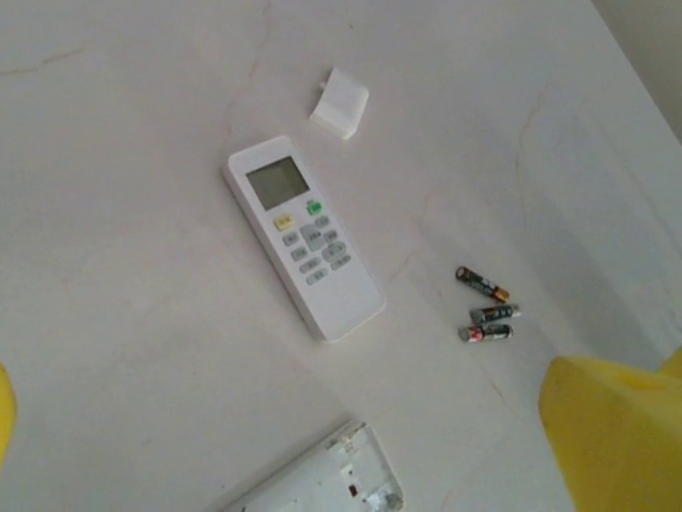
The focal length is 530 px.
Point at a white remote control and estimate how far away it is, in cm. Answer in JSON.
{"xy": [312, 253], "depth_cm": 32.7}
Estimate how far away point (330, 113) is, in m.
0.39
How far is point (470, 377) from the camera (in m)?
0.36
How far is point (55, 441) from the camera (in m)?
0.25
